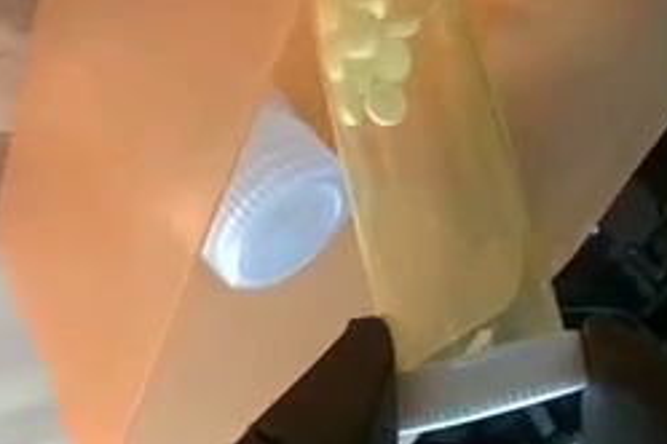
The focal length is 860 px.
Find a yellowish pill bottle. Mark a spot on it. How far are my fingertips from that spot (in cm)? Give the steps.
Where the fingertips would meet: pixel (498, 347), depth ≈ 10.9 cm
Yellowish pill bottle: pixel (424, 159), depth ≈ 11.6 cm
Forward = object depth - fingertip depth = 11.6 - 10.9 = 0.7 cm
Right of the fingertips ≈ -0.9 cm
Down from the fingertips ≈ -2.4 cm
Straight-line distance = √(forward² + right² + down²) = √(0.7² + (-0.9)² + (-2.4)²) = 2.7 cm
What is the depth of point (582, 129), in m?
0.30
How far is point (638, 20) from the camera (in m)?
0.28
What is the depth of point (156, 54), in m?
0.13
